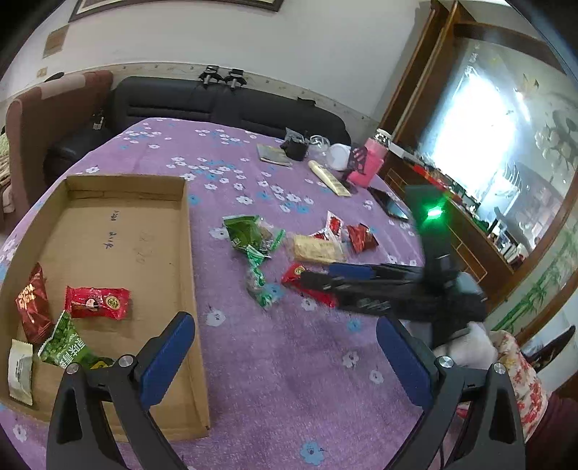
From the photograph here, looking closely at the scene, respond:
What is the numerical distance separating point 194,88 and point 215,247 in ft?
4.661

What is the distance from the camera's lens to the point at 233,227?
0.828ft

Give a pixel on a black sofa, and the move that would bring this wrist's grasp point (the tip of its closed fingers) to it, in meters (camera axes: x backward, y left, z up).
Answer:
(224,105), offset (-1.055, 0.396, 0.968)

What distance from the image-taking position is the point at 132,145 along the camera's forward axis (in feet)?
1.211

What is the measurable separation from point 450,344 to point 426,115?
171.7cm

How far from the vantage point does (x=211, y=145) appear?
1.620 ft

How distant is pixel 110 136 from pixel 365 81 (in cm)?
197.2

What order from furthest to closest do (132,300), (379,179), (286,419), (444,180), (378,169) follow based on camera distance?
(444,180), (379,179), (378,169), (132,300), (286,419)

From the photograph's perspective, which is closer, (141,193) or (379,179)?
(141,193)

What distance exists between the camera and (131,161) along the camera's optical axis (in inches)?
12.77

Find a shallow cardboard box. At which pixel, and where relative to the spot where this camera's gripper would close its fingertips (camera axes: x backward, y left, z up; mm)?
(188,253), offset (-58, 88, 31)

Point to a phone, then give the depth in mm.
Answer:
(391, 208), 549 mm

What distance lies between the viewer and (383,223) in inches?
18.96

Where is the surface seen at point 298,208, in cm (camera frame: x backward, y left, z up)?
(-39.4, -2.4, 7.4)

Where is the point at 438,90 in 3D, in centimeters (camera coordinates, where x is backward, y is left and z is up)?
(-101.4, -112.1, 116.2)

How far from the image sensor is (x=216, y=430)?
4.69 inches

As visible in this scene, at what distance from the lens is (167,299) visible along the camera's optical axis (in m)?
0.185

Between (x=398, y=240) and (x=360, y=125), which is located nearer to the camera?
(x=398, y=240)

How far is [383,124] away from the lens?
1.436 metres

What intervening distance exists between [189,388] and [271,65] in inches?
71.83

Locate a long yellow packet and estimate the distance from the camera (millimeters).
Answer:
[328,178], 523 millimeters

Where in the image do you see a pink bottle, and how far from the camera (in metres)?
[372,162], 0.554 metres
